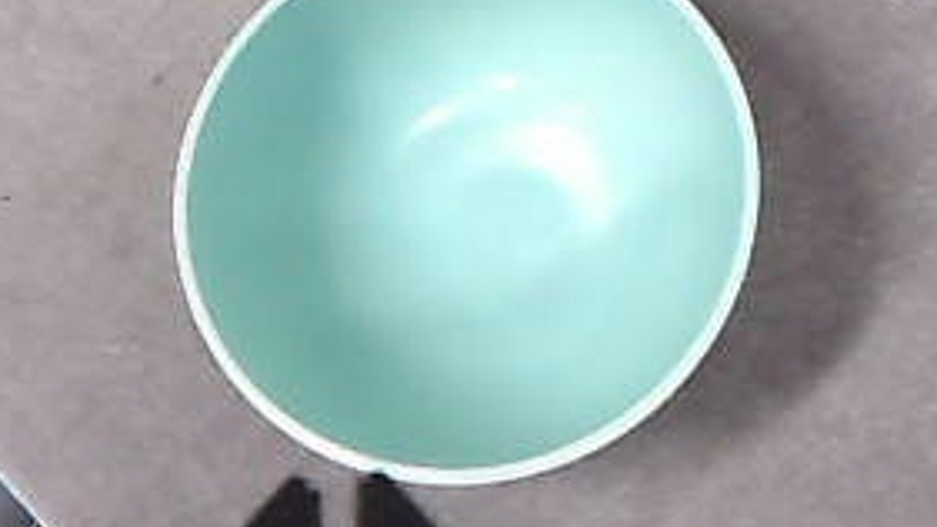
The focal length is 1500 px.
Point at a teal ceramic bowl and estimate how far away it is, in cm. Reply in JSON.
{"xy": [461, 211], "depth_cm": 35.6}
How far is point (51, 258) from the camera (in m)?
0.385
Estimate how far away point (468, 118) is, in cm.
35.8
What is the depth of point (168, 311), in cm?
37.3
